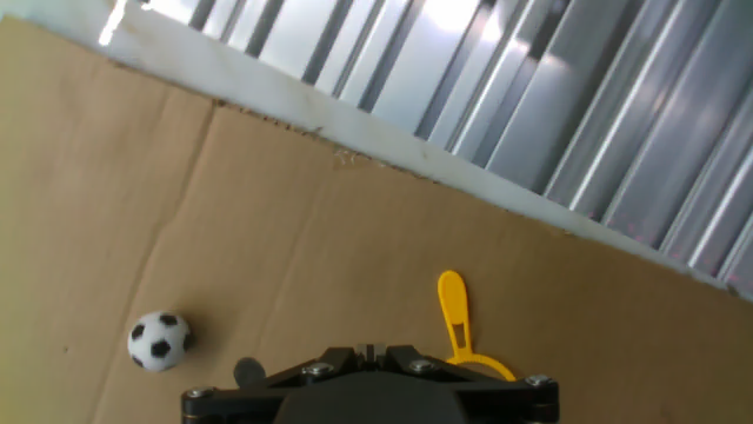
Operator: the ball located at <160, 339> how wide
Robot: 3.3 centimetres
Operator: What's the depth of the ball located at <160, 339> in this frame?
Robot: 31.6 centimetres
